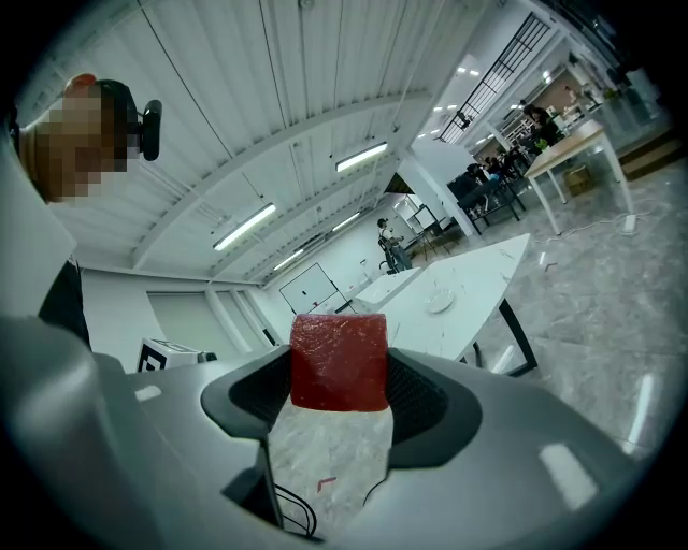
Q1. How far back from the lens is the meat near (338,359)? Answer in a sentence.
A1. Relative to the camera, the meat near (338,359) sits at a depth of 9.3 cm.

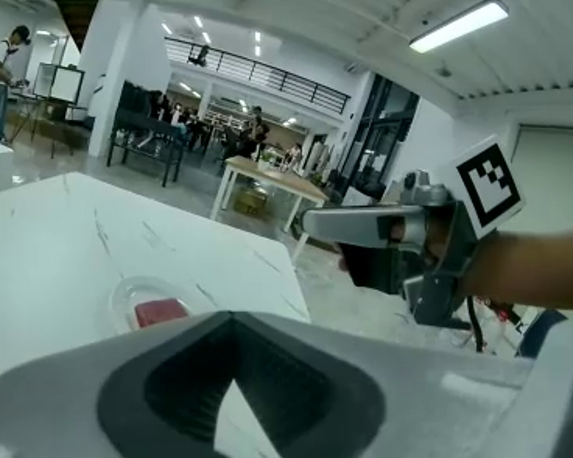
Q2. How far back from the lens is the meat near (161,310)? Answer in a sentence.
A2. Relative to the camera, the meat near (161,310) sits at a depth of 27.0 cm.

